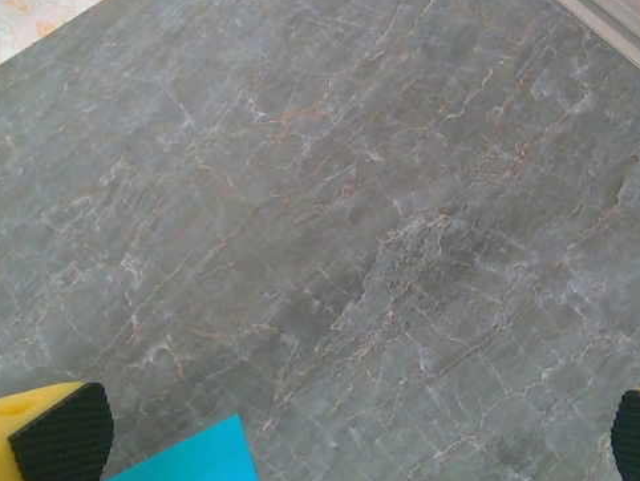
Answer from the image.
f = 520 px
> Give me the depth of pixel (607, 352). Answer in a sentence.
I'd say 25.5 centimeters.
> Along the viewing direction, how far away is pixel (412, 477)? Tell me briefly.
Depth: 26.5 centimeters.
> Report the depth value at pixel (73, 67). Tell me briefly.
49.0 centimeters.
